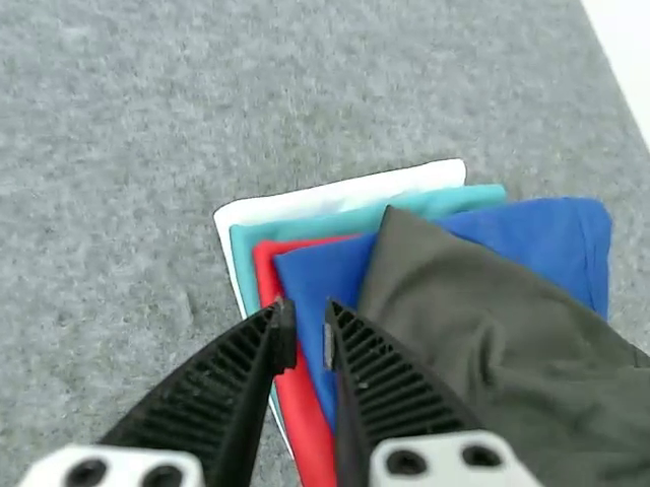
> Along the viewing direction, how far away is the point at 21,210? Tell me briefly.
Estimated at 26.5 cm.
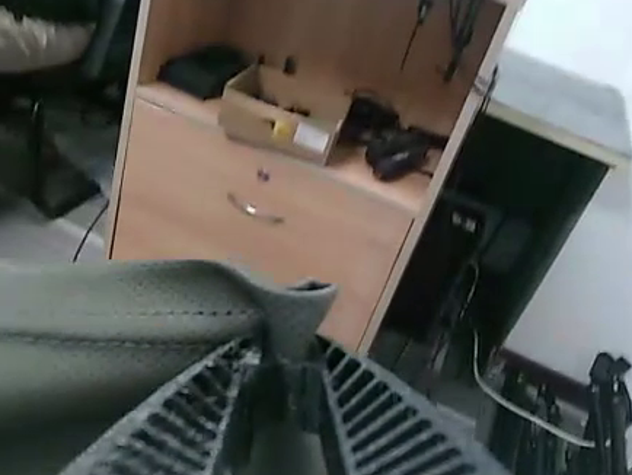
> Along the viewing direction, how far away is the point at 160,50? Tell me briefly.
Estimated at 104.7 cm.
